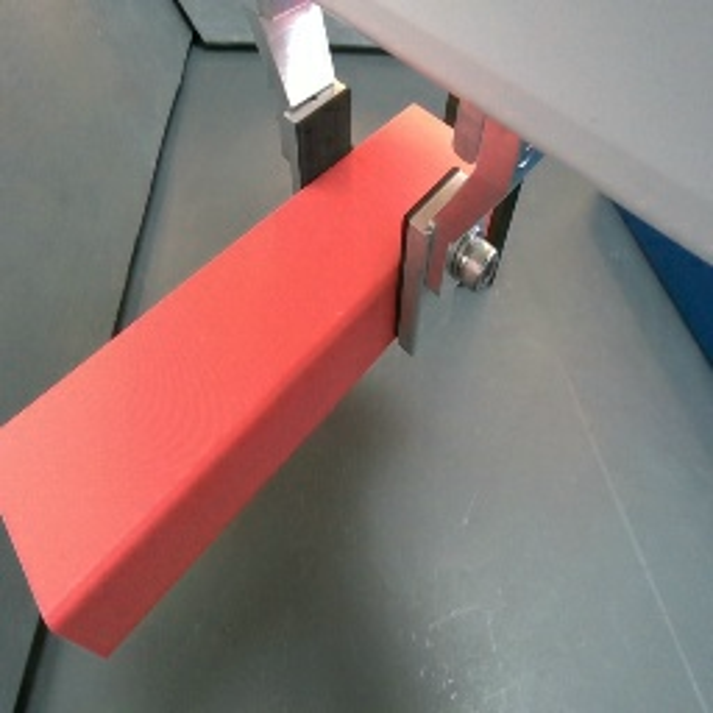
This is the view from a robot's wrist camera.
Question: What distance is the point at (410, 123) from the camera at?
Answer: 0.169 meters

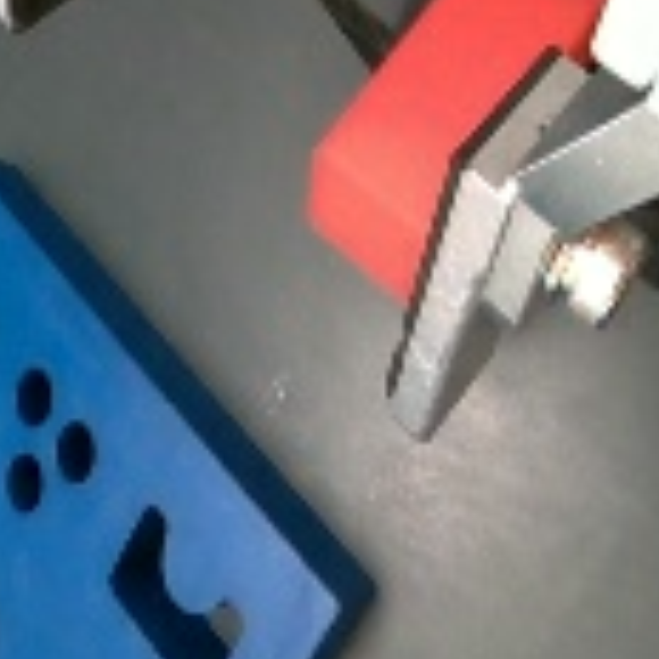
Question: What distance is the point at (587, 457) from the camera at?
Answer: 0.335 meters

